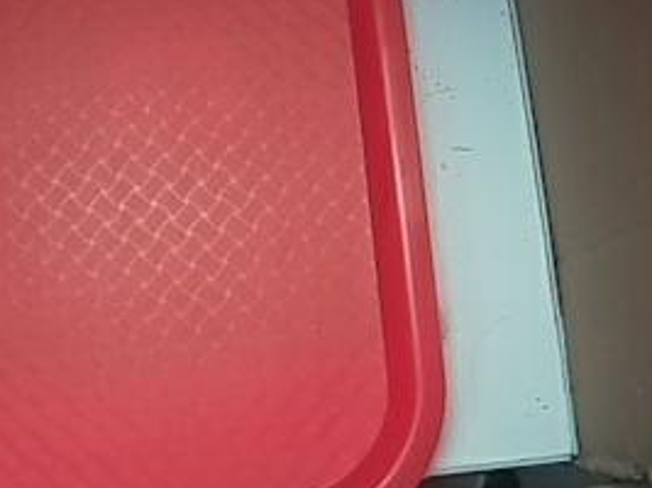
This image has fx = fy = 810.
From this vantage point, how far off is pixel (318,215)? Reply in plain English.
The range from the camera to pixel (318,215) is 29.8 centimetres.

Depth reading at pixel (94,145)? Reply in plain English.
The camera is separated from pixel (94,145) by 29.6 centimetres.

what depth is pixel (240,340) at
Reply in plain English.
The distance from the camera to pixel (240,340) is 28.8 centimetres.

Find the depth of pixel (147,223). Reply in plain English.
Pixel (147,223) sits 29.3 centimetres from the camera.

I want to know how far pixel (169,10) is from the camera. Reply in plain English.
Pixel (169,10) appears at a camera distance of 30.7 centimetres.

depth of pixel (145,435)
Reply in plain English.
Along the camera's viewing axis, pixel (145,435) is 28.0 centimetres out.

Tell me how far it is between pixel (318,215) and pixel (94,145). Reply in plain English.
Measured in 3D, the distance from pixel (318,215) to pixel (94,145) is 8.7 centimetres.

